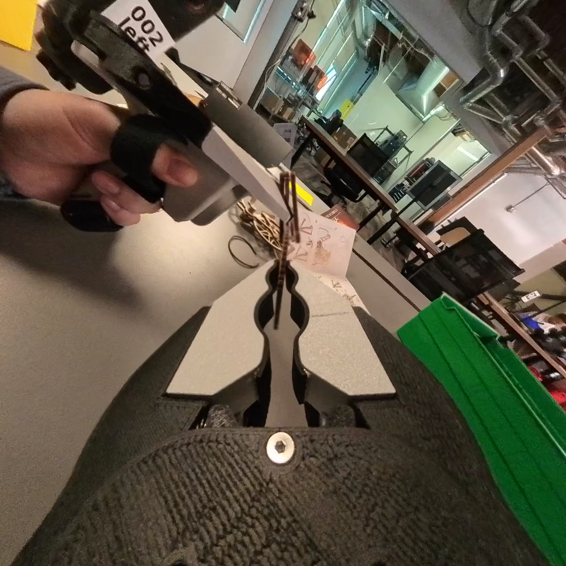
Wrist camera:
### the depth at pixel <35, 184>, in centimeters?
14.9 cm

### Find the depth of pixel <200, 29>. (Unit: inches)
129.0 in

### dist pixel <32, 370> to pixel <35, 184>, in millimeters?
114 mm

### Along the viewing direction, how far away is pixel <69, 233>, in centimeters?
17.5 cm

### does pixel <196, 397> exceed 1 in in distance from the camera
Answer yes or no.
Yes

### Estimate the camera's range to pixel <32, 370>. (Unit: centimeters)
11.9 cm

